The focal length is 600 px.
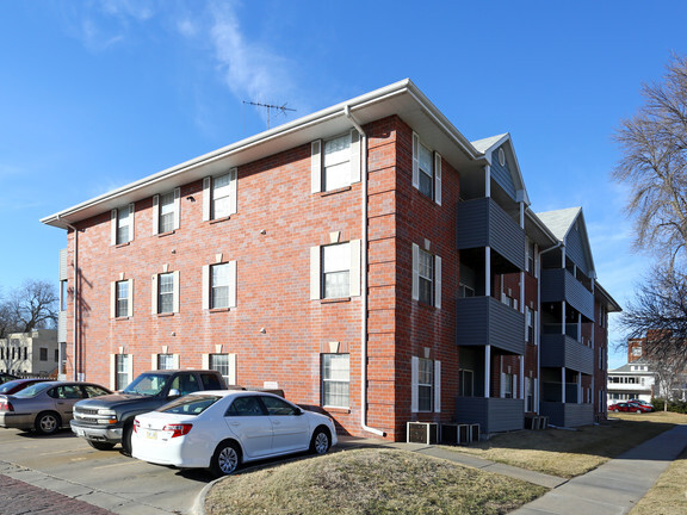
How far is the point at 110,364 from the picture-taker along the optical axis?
77.9 ft

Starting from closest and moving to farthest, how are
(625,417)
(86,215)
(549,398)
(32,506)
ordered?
1. (32,506)
2. (86,215)
3. (549,398)
4. (625,417)

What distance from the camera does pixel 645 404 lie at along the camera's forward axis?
6983 centimetres

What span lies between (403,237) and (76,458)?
9.09m

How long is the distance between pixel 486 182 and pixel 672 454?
10.2 meters

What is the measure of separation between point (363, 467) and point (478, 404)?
8.70m

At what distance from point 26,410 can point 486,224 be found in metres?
13.7

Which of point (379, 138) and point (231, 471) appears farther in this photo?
point (379, 138)

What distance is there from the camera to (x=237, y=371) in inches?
736

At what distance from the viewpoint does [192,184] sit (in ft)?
70.6

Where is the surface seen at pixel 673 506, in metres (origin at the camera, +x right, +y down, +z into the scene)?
(5.38, 4.06, 9.99)

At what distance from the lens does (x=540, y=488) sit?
1071 centimetres

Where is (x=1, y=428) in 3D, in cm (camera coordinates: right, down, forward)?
(-962, 482, 1681)

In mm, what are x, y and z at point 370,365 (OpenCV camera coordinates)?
(682, 2748, 15417)

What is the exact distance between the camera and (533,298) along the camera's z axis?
2803 cm

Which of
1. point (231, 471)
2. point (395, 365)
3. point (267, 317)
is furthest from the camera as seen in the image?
point (267, 317)

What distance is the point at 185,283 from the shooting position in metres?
21.0

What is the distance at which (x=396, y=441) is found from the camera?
14735 millimetres

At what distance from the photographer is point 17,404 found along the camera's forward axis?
49.1 ft

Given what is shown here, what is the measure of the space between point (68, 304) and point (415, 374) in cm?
1807

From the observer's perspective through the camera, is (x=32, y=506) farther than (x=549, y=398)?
No

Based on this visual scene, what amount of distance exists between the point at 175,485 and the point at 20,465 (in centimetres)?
372

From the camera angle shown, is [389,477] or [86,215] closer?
[389,477]
